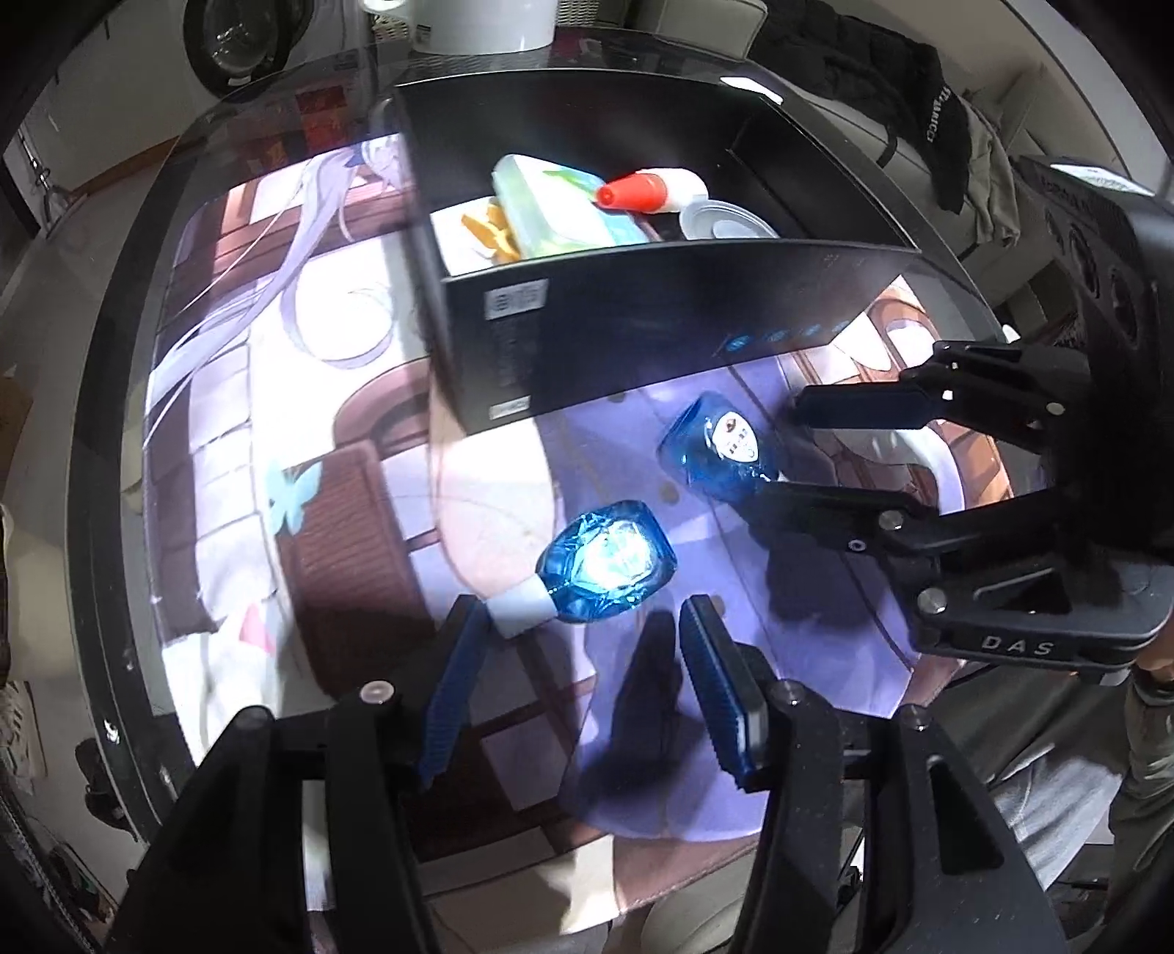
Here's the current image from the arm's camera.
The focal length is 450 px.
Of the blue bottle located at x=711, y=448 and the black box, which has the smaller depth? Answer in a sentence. Of the blue bottle located at x=711, y=448 and the black box, the lower depth value goes to the black box.
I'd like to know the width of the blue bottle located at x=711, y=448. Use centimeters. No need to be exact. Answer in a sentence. To grasp the blue bottle located at x=711, y=448, the gripper must open about 3 cm.
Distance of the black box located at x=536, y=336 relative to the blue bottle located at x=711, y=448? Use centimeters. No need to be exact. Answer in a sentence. Measured in 3D, the distance from the blue bottle located at x=711, y=448 to the black box located at x=536, y=336 is 7 cm.
